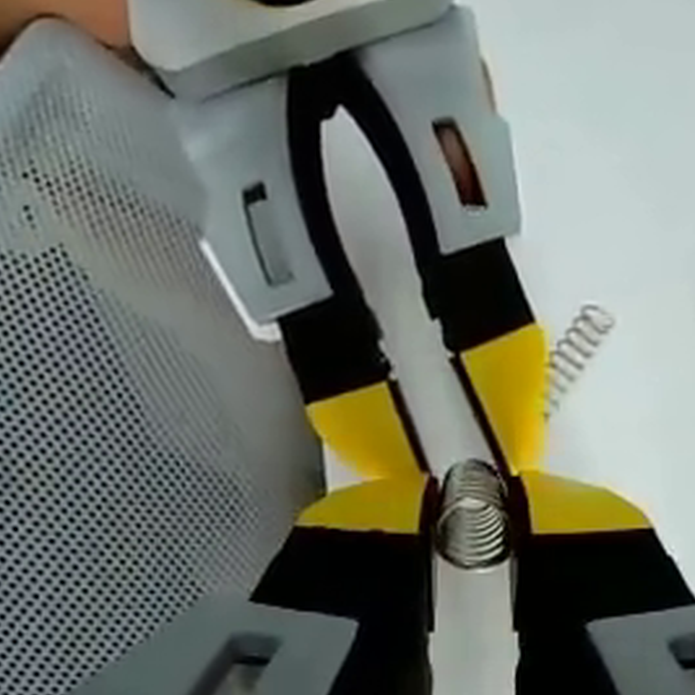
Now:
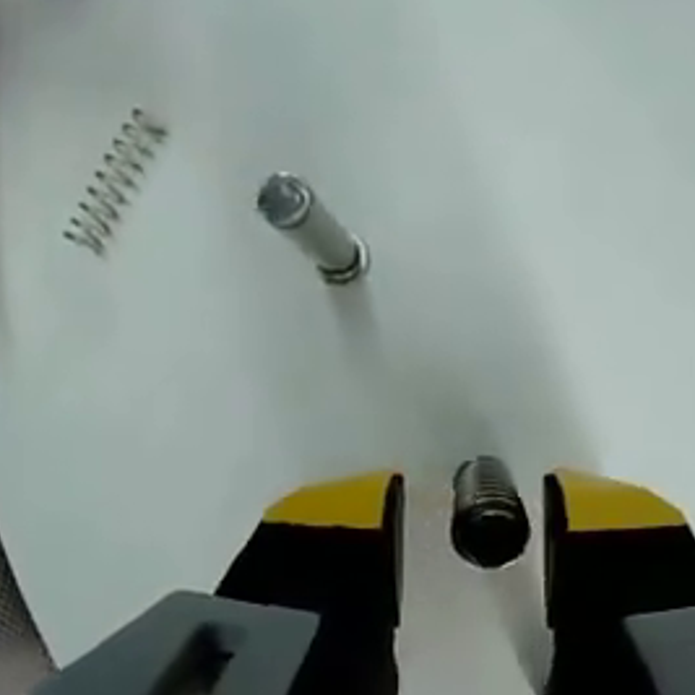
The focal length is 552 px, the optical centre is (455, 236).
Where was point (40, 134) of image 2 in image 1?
hidden
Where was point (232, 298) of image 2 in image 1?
[664, 465]
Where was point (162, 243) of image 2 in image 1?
[605, 417]
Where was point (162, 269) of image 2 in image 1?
[604, 437]
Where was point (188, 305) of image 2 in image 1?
[626, 468]
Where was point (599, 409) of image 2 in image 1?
out of view
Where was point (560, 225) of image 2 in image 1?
out of view
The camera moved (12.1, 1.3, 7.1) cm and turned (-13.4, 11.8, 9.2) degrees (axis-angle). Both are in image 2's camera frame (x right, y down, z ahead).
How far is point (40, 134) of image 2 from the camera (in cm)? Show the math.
Match in image 1: hidden, so can't triangulate
Depth ≈ 17.8 cm
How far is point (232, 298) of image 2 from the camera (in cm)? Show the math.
Match in image 1: (664, 465)
Lens distortion: too large to triangulate
Depth ≈ 16.1 cm
